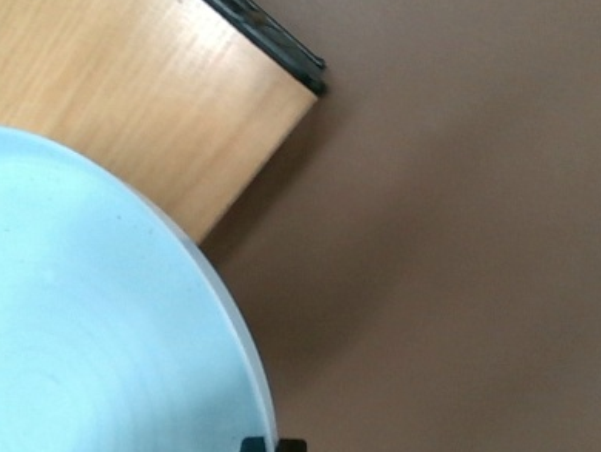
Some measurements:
Input: Compute the depth of the spot at pixel (77, 400) in camera coordinates. (Unit: cm)
Output: 19.0 cm
Input: Find the distance between the spot at pixel (486, 263) and the spot at pixel (71, 301). (Unit: cm)
Output: 32.4 cm
Input: What's the range from the camera to the spot at pixel (267, 273)? (Unit: cm)
Output: 44.3 cm
Input: Guess how far the spot at pixel (3, 341) is from the lens. (Unit: cm)
Output: 19.7 cm
Input: Let me know the depth of the spot at pixel (429, 253). (Unit: cm)
Output: 43.4 cm
Input: Camera-to-spot at pixel (486, 263) range? (Unit: cm)
Output: 43.4 cm
Input: Determine whether the spot at pixel (353, 363) is positioned farther from the camera than the spot at pixel (71, 301). Return a boolean.
Output: true
